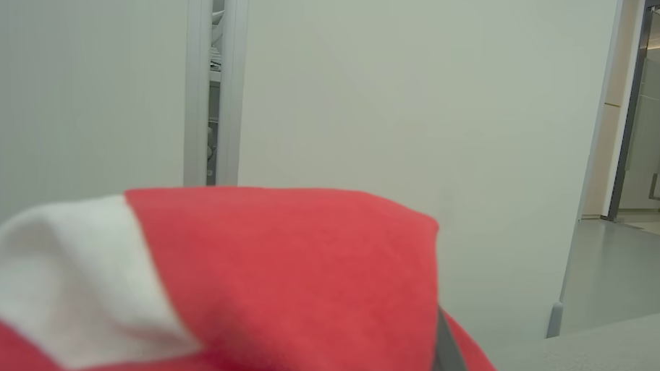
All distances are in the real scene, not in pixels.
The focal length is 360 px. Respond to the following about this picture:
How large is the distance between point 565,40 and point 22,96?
42.45 inches

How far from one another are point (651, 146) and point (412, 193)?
4.003 metres

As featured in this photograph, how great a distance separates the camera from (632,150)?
3.183 metres

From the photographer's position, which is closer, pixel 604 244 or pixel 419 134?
pixel 419 134

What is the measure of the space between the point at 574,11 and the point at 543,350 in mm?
793

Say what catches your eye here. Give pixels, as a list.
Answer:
- shorts (221, 314)

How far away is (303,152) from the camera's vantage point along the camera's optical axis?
657 millimetres

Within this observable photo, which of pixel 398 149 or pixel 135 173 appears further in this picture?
pixel 398 149

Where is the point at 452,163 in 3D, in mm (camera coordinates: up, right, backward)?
(49, 274, -770)

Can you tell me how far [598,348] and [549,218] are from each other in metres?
0.459

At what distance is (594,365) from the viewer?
479 mm

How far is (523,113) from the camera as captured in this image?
32.00 inches

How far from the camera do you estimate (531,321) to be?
972 millimetres

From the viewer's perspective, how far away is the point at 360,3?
634 millimetres

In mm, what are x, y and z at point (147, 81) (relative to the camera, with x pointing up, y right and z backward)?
(158, -276, -553)

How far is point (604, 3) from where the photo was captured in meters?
0.839

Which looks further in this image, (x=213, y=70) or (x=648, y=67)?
(x=648, y=67)

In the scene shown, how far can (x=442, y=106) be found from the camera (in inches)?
28.92
